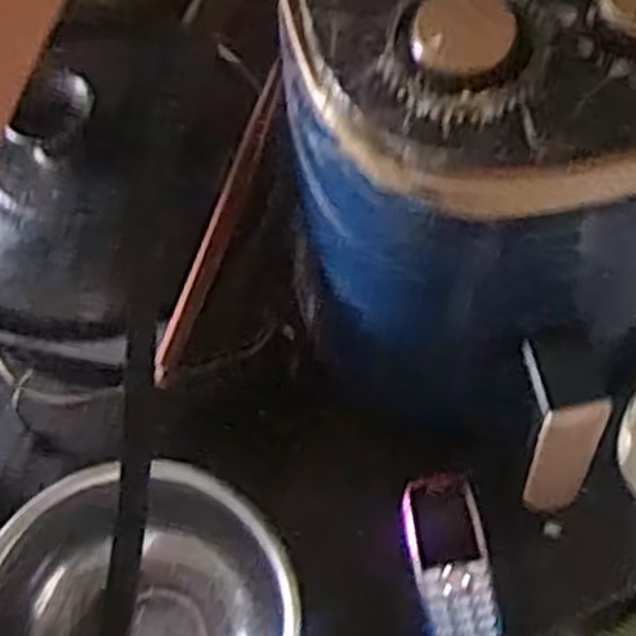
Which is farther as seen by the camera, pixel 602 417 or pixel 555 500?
pixel 555 500

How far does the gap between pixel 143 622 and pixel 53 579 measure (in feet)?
0.200

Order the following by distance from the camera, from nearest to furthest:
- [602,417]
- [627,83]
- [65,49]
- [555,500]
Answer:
[627,83], [602,417], [555,500], [65,49]

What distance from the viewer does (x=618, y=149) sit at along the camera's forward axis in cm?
39.4

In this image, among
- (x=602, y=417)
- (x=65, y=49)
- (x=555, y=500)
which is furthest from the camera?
(x=65, y=49)

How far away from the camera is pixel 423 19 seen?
0.404 meters

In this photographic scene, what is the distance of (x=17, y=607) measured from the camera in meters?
0.556

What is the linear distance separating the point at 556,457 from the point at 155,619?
0.860 feet

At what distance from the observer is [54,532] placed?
22.50 inches

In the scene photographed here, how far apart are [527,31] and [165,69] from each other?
340mm

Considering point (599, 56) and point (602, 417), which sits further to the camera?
point (602, 417)

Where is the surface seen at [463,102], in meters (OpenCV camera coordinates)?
(0.059, -0.088, 0.398)

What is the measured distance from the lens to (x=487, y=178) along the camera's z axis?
15.60 inches

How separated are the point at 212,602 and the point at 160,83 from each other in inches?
13.91

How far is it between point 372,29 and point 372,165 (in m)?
0.059

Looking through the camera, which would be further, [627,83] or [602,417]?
[602,417]

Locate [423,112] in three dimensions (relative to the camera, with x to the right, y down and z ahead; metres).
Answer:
(0.043, -0.083, 0.397)

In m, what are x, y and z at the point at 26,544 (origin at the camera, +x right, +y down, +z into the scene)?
(-0.170, 0.132, 0.560)

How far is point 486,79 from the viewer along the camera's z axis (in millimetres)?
399

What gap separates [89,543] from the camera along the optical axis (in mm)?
586

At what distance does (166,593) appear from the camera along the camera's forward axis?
588 millimetres

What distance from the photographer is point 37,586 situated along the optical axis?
565 millimetres
